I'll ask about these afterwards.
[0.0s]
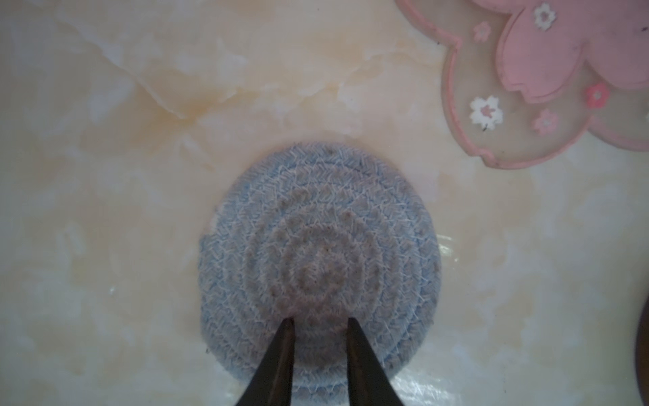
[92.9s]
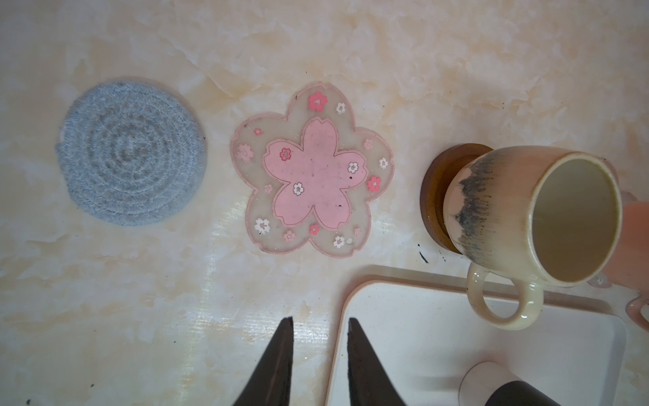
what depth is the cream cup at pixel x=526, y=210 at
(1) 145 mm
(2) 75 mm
1

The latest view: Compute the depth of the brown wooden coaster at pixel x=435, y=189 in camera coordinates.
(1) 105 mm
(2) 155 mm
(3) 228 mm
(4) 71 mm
3

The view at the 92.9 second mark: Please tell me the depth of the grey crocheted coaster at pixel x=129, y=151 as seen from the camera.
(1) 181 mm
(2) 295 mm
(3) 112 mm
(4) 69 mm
1

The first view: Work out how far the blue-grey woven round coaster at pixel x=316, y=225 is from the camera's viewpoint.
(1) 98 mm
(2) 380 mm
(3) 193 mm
1

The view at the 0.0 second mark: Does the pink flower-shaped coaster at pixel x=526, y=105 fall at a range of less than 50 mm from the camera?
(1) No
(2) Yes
1

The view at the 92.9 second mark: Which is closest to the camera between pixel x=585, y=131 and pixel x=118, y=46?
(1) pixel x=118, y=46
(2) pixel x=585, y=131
1

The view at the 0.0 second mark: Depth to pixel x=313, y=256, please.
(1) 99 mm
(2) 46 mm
1

